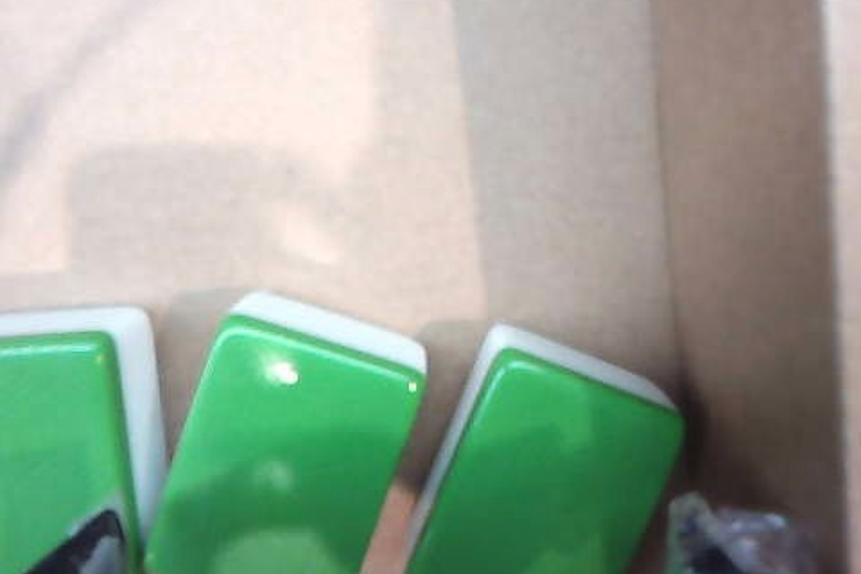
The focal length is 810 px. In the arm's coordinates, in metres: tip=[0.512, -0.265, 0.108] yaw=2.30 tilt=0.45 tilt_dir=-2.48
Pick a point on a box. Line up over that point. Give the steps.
Box: at (436, 63)
Going straight down, the gripper lands at: (406, 462)
Error right in the image ≈ 0.003 m
Error up in the image ≈ 0.062 m
Image right, in the arm's axes = (cos(yaw), sin(yaw)) = (cos(2.30), sin(2.30)) = (-0.666, 0.746)
Image up, in the arm's axes = (-sin(yaw), cos(yaw)) = (-0.746, -0.666)
Move = error right * image right + error up * image up = 0.003 * (-0.666, 0.746) + 0.062 * (-0.746, -0.666) = (-0.048, -0.039) m
Target = tip + move = (0.512, -0.265) + (-0.048, -0.039) = (0.464, -0.304) m
Distance to move = sqrt((-0.048)^2 + (-0.039)^2) = 0.062 m
Lined up already (within 0.02 m)? 0.062 >= 0.02, so no
